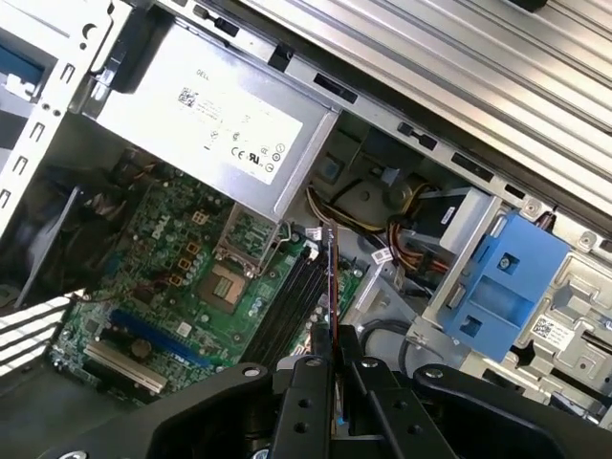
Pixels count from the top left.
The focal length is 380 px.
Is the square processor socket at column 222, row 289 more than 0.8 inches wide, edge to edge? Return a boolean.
True
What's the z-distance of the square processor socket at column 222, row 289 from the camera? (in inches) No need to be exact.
15 inches
